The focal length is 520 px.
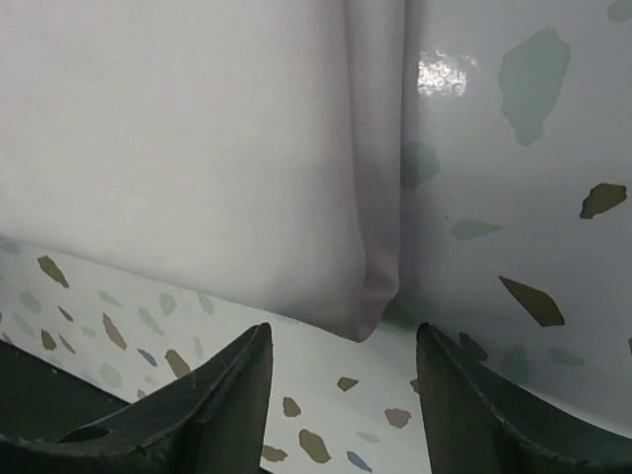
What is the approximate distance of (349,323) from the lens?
5.32 inches

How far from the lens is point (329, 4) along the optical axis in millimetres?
102

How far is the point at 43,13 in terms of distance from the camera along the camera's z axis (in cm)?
14.5

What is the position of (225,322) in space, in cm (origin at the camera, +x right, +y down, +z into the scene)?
(-3.4, 3.2, 19.7)

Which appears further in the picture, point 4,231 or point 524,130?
point 4,231

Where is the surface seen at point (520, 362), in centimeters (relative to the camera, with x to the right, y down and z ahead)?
(5.4, 3.3, 13.4)

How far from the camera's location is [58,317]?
274 millimetres

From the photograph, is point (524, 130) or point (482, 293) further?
point (482, 293)

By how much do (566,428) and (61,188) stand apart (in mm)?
167

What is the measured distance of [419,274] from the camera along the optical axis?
0.138m

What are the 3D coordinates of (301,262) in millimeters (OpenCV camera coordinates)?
(-3, 7, 131)

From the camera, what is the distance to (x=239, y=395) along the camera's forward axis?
101 millimetres

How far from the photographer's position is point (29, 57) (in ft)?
0.512

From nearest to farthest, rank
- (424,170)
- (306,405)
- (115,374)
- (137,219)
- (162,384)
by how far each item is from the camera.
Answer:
(424,170)
(137,219)
(306,405)
(162,384)
(115,374)

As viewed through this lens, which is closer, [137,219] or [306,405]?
[137,219]

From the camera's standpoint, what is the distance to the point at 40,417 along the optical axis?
364mm

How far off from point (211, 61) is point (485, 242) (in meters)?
0.075

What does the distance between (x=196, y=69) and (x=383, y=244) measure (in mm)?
59

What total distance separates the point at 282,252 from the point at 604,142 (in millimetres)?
76

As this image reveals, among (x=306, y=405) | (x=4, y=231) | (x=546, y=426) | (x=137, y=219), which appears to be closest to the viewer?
(x=546, y=426)

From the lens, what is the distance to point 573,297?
0.385 feet

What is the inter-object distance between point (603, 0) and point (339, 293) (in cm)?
8.2
